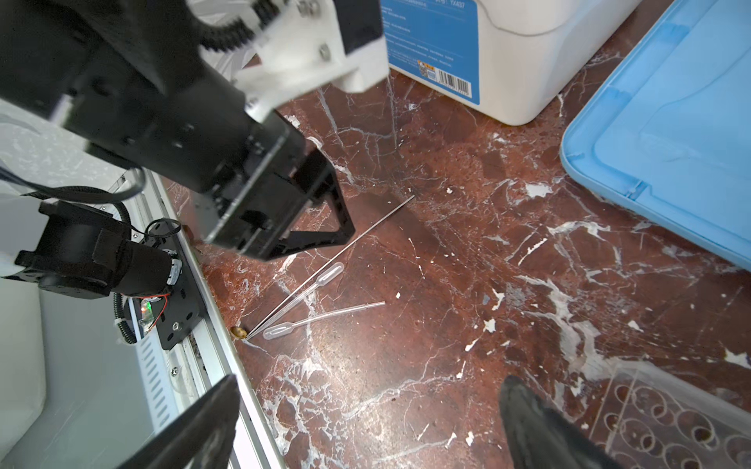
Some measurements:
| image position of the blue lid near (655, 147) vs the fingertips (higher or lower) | higher |
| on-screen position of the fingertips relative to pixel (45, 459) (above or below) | above |
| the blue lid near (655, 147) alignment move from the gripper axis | right 23.9 cm; up 5.1 cm |
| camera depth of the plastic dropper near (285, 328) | 29.4 cm |
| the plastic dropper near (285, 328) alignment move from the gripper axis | left 8.6 cm; down 13.0 cm |
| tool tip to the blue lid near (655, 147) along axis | 15.9 cm |
